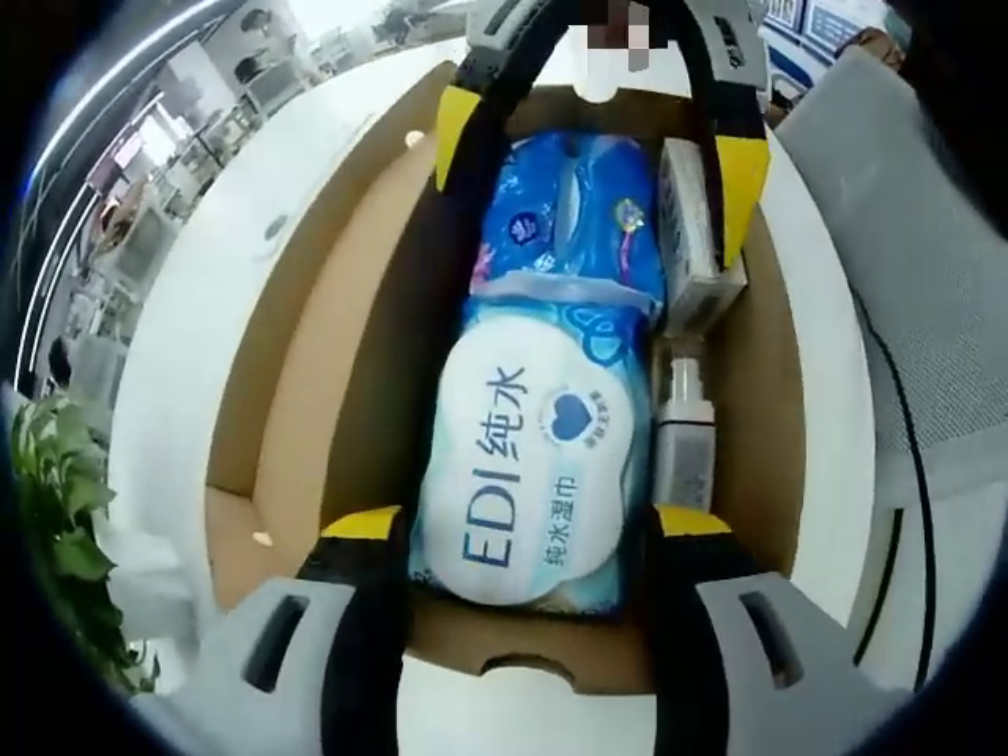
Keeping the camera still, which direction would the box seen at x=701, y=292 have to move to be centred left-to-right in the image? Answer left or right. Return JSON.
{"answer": "left"}
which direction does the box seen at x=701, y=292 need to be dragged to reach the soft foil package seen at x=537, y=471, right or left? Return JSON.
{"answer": "left"}
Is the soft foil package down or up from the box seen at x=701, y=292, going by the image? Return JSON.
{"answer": "down"}
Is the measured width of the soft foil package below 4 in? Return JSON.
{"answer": true}
